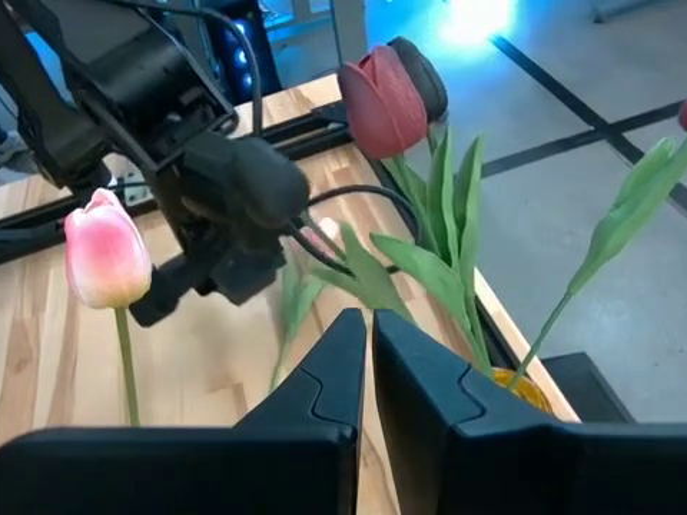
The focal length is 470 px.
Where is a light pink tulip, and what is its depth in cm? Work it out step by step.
Pixel: (110, 265)
Opposite edges: (76, 209), (129, 304)
Span in pixels = √((129 − 76)² + (304 − 209)²) = 109 px
True span ≈ 4.2 cm
Distance = focal length × true span ÷ span in pixels = 470 × 4.2 ÷ 109 = 18.1 cm
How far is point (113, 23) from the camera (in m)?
0.298
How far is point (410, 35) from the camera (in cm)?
247.8
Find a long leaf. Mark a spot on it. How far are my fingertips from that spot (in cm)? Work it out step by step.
Where the fingertips would meet: pixel (376, 332), depth ≈ 10.9 cm
Long leaf: pixel (441, 170), depth ≈ 24.1 cm
Forward = object depth − fingertip depth = 24.1 − 10.9 = 13.2 cm
Right of the fingertips ≈ 4.6 cm
Down from the fingertips ≈ -6.1 cm
Distance = √(forward² + right² + down²) = √(13.2² + 4.6² + (-6.1)²) = 15.3 cm
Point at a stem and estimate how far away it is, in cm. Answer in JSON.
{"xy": [527, 362], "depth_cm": 30.8}
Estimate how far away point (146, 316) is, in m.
0.404
